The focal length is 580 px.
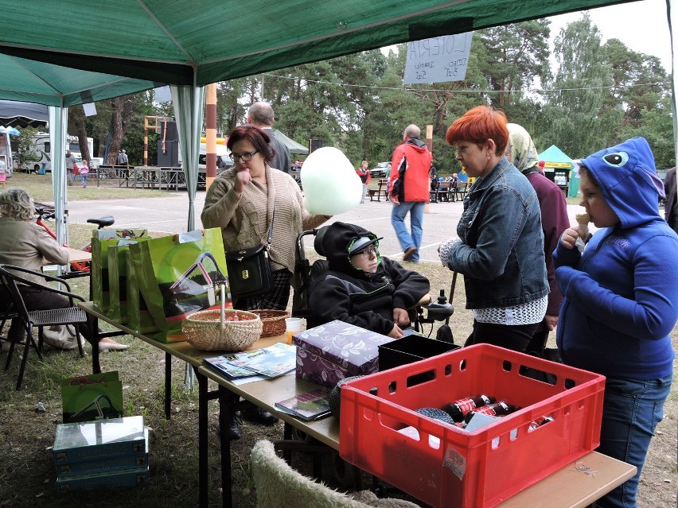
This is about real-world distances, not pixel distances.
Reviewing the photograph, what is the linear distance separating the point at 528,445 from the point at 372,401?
0.35 meters

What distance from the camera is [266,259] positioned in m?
3.06

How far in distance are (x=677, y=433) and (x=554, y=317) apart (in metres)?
0.92

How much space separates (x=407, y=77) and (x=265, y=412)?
2.06m

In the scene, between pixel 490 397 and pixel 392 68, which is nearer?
pixel 490 397

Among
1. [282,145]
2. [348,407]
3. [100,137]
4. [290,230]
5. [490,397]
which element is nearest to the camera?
[348,407]

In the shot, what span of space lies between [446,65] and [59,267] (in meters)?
4.60

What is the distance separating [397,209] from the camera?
7922 mm

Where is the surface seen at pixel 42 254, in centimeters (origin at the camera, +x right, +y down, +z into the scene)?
(-222, 0, 430)

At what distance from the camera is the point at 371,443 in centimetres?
129

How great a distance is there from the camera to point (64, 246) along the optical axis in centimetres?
630

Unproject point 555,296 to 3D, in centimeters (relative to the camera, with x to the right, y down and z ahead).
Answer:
(113, 22, 299)

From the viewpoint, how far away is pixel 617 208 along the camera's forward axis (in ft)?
5.42

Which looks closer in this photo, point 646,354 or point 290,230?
point 646,354

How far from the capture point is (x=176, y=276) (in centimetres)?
229

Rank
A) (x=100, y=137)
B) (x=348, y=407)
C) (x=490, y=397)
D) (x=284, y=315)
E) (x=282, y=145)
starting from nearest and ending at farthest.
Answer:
(x=348, y=407), (x=490, y=397), (x=284, y=315), (x=282, y=145), (x=100, y=137)

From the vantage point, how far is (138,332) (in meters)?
2.50

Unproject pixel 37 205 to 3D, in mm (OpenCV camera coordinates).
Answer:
(-3460, -558, 6605)

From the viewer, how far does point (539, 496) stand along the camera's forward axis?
123 cm

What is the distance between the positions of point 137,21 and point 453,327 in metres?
3.51

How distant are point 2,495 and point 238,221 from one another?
1.72 m

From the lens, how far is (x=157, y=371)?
13.9ft

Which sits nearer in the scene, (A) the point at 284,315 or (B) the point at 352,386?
(B) the point at 352,386
